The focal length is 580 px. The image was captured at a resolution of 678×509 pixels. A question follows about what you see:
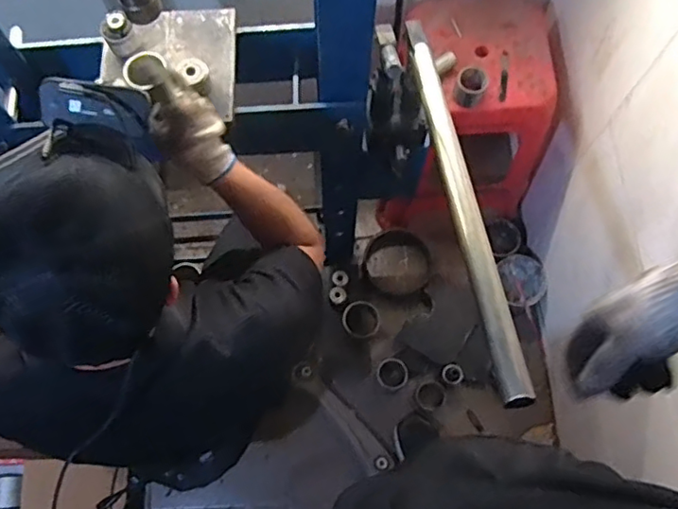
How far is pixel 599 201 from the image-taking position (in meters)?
1.076

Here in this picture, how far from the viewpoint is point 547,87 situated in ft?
3.595

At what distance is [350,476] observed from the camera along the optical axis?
4.137 feet

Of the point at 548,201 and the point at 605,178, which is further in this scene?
the point at 548,201

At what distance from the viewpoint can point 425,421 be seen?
126.9 cm

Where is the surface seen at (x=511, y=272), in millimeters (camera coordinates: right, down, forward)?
(386, 42, 1337)

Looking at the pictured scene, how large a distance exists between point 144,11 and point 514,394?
24.19 inches

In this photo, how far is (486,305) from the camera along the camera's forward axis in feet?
2.073

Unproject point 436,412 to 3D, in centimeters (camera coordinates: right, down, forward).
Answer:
(21.4, 35.1, 128.2)

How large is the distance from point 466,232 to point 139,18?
1.555 ft

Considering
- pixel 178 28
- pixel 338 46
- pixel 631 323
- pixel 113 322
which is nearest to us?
pixel 631 323

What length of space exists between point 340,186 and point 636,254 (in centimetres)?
51.2

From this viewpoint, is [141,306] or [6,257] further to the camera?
[141,306]

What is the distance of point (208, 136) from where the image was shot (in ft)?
2.499

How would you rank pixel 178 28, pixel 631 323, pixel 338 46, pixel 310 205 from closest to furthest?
pixel 631 323, pixel 338 46, pixel 178 28, pixel 310 205

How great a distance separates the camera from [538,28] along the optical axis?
3.698 ft

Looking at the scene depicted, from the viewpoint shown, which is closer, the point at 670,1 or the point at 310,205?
the point at 670,1

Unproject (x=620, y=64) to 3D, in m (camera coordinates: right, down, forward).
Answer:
(0.465, -0.312, 1.017)

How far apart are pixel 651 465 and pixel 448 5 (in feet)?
2.919

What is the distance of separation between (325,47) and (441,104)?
0.552ft

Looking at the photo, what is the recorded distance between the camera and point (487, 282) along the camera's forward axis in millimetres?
648

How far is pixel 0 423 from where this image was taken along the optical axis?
69.9 cm

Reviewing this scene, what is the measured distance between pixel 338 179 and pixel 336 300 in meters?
0.349
